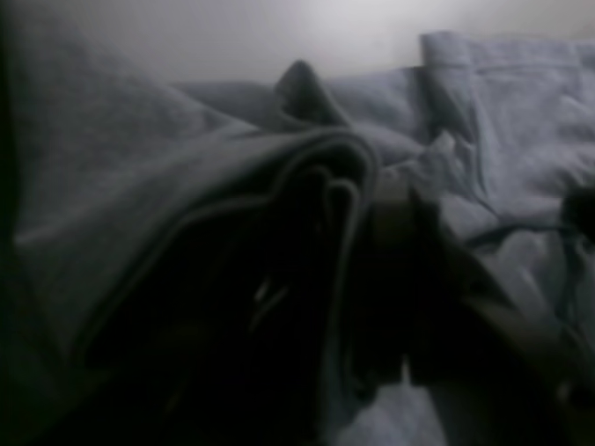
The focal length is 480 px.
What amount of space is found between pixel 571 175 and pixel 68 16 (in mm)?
299

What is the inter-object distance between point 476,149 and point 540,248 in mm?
80

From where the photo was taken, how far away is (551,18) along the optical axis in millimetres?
334

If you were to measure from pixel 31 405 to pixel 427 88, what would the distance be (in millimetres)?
230

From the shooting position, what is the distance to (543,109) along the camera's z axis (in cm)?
31.6

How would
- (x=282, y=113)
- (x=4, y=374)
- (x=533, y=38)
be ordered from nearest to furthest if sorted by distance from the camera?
1. (x=4, y=374)
2. (x=282, y=113)
3. (x=533, y=38)

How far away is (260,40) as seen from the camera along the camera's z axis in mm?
233

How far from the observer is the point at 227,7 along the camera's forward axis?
0.230 m

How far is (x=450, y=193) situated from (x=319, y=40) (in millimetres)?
105

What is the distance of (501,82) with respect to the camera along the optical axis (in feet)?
0.983

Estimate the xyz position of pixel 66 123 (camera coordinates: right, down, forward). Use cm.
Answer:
(-7.2, -3.2, 16.6)

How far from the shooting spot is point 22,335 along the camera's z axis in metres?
0.162

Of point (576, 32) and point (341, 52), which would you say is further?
point (576, 32)

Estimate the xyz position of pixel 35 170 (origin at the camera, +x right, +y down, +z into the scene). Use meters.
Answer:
(-0.080, -0.016, 0.162)

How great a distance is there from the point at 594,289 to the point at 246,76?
26.8cm

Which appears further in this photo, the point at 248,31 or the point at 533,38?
the point at 533,38

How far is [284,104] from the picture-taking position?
224mm

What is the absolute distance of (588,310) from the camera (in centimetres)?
30.4

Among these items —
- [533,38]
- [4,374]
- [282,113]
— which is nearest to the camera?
[4,374]

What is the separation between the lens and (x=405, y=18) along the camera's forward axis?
0.897ft

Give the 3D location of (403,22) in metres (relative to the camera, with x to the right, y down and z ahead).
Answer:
(0.062, -0.115, 0.273)

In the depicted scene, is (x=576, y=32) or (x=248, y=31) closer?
(x=248, y=31)

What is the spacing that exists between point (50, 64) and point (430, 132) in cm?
18.1
